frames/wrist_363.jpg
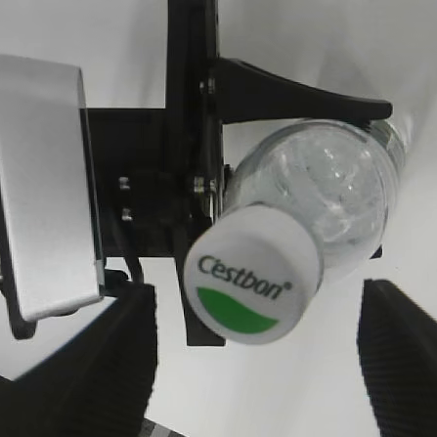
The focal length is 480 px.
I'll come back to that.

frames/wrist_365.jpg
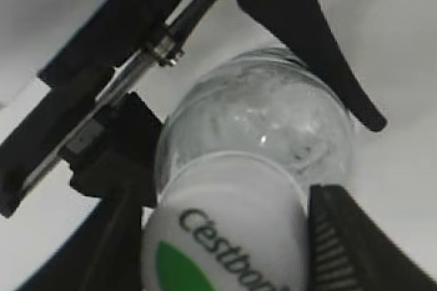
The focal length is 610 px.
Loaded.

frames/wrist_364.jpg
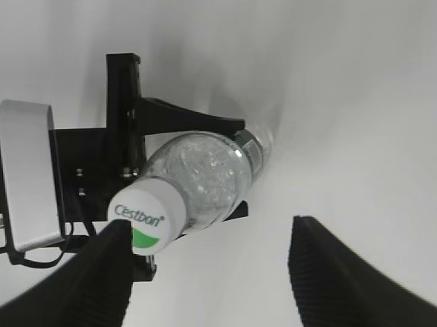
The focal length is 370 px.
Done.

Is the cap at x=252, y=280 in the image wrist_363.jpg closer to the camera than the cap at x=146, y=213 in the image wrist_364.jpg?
yep
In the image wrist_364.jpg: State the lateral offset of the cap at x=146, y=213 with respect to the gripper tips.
left: 28 millimetres
